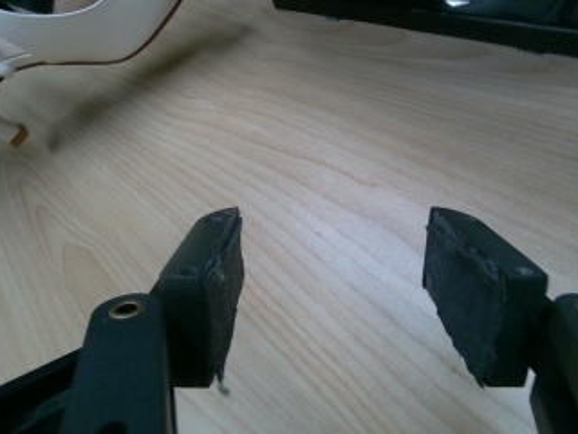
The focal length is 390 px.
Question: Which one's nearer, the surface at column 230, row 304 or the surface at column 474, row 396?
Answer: The surface at column 230, row 304 is closer.

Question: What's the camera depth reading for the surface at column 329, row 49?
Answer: The depth is 24.9 centimetres.

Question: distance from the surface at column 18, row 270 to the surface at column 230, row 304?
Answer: It comes to 23.2 centimetres.

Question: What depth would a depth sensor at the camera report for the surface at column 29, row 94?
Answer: I'd estimate 40.3 centimetres.

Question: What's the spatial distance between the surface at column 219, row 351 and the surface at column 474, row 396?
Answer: ~9.2 centimetres

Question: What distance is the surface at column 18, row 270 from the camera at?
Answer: 25.6 centimetres or so.

